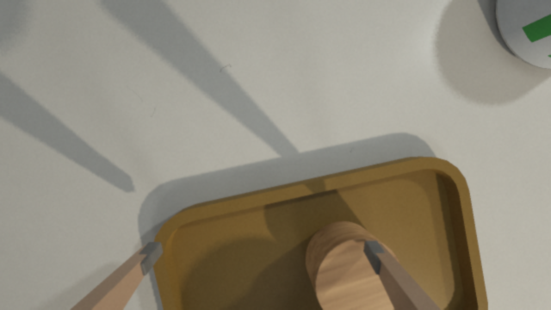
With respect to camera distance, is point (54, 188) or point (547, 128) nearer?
point (54, 188)

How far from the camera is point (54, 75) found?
0.403ft

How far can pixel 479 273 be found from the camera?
132 mm

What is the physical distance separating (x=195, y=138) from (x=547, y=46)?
23.2 cm

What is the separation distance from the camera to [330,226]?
13.0cm

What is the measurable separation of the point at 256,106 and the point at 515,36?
180 mm

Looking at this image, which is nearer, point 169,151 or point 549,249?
point 169,151

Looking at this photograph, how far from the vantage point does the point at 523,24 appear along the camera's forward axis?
12.5 cm

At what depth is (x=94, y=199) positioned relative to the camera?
12.7 cm

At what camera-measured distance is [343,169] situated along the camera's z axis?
0.448 ft

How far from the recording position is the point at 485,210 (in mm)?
144

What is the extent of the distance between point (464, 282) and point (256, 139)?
0.18m

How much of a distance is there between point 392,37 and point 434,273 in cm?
16.9

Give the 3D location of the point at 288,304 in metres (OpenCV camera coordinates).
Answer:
(0.009, 0.102, 0.134)

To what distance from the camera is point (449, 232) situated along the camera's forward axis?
0.14 metres

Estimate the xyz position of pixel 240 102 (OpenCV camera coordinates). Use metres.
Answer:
(-0.023, -0.035, 0.131)
